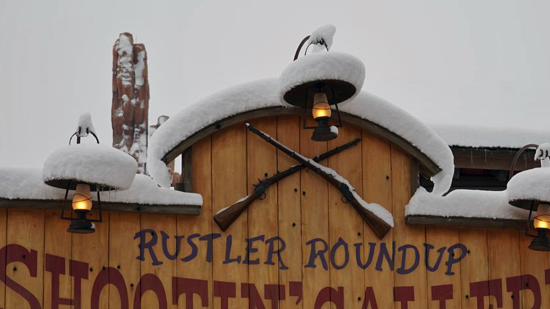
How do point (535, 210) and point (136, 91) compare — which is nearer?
point (535, 210)

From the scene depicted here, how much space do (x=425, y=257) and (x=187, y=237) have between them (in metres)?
2.02

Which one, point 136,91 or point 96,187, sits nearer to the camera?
point 96,187

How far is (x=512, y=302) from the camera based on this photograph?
24.1 feet

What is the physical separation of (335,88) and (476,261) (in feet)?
6.47

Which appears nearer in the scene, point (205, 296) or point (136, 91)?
point (205, 296)

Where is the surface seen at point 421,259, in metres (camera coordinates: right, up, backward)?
(1.25, -0.89, -7.31)

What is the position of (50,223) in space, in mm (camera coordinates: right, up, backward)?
(-1779, -548, -6903)

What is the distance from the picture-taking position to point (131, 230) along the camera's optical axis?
7.03 m

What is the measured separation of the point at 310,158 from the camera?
726 centimetres

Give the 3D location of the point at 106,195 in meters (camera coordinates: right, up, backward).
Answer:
(-1.33, -0.33, -6.90)

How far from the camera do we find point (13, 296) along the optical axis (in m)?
6.78

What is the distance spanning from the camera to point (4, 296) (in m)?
6.77

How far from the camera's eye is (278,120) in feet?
24.0

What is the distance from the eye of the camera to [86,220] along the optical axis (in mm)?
6686

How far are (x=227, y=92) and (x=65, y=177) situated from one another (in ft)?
5.04

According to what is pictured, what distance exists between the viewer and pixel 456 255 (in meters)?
7.37

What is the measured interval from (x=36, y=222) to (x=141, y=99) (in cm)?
793

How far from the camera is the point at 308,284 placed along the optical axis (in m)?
7.13

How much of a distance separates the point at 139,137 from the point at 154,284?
26.0 ft

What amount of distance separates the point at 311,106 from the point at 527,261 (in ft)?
7.64
